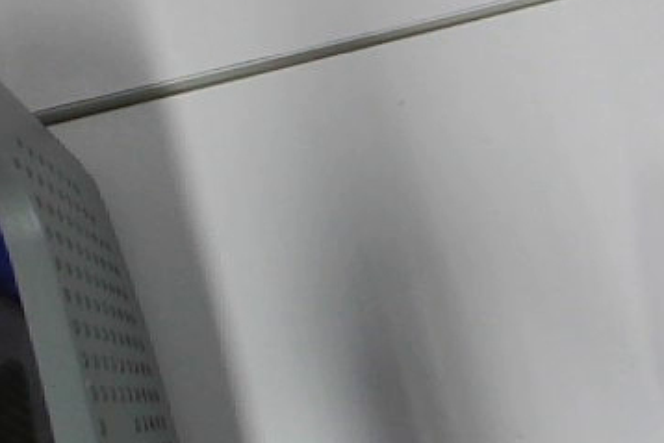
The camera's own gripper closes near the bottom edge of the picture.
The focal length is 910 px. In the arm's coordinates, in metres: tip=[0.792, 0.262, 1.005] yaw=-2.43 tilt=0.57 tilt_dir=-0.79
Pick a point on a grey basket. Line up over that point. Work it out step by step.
Grey basket: pixel (67, 334)
Spot straight below the gripper: (390, 389)
Error right in the image ≈ -0.068 m
Error up in the image ≈ 0.013 m
Image right, in the arm's axes = (cos(yaw), sin(yaw)) = (cos(-2.43), sin(-2.43)) = (-0.757, -0.653)
Image up, in the arm's axes = (-sin(yaw), cos(yaw)) = (0.653, -0.757)
Move = error right × image right + error up × image up = -0.068 × (-0.757, -0.653) + 0.013 × (0.653, -0.757) = (0.060, 0.035) m
Goal = tip + move = (0.792, 0.262) + (0.060, 0.035) = (0.852, 0.297) m
Distance to move = √(0.060² + 0.035²) = 0.069 m
Already lined up (within 0.02 m)? 0.069 ≥ 0.02, so no
